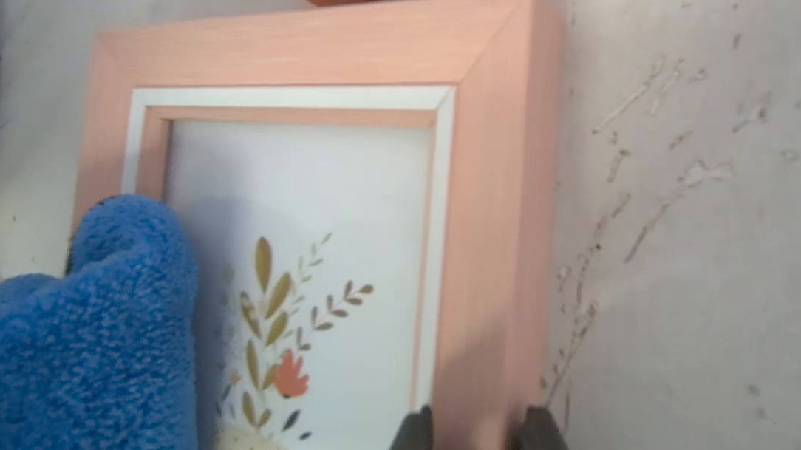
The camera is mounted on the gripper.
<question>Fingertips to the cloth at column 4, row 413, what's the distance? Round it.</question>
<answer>11 centimeters.</answer>
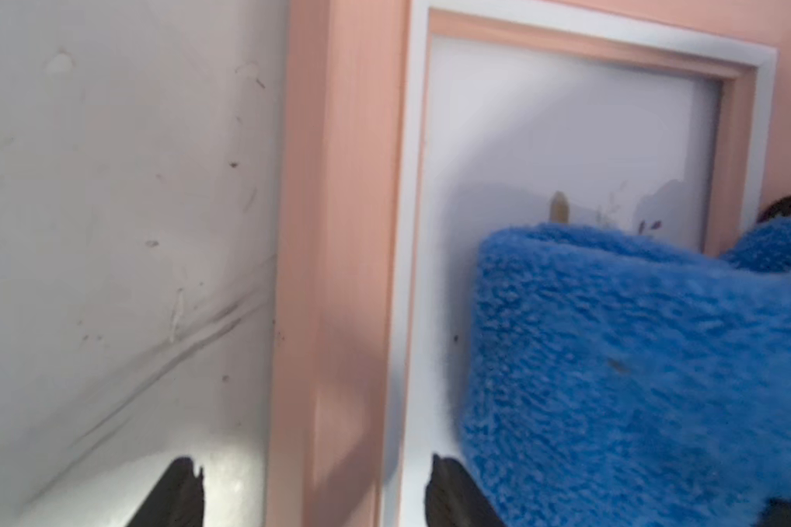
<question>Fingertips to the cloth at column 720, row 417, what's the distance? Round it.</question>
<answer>7 centimeters.</answer>
